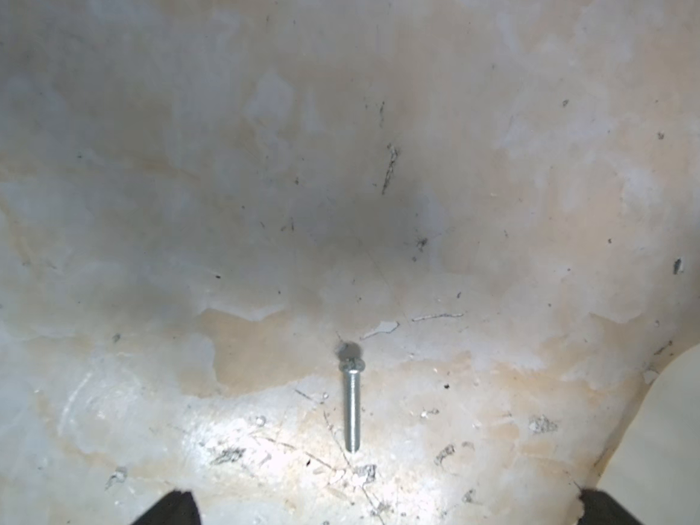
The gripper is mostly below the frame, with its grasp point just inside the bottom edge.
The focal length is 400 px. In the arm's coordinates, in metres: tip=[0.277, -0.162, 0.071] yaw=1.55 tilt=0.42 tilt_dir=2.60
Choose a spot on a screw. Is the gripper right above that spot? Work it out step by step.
Screw: at (350, 366)
Where the gripper would land: (362, 408)
Gap right in the picture ≈ -0.005 m
Gap up in the picture ≈ 0.017 m
Picture right, in the arm's axes = (cos(yaw), sin(yaw)) = (cos(1.55), sin(1.55)) = (0.021, 1.000)
Picture up, in the arm's axes = (-sin(yaw), cos(yaw)) = (-1.000, 0.021)
Move = gap right × picture right + gap up × picture up = -0.005 × (0.021, 1.000) + 0.017 × (-1.000, 0.021) = (-0.017, -0.005) m
Goal = tip + move = (0.277, -0.162) + (-0.017, -0.005) = (0.260, -0.167) m
Distance to move = √((-0.017)² + (-0.005)²) = 0.018 m
Lined up (within 0.02 m)? 0.018 < 0.02, so yes
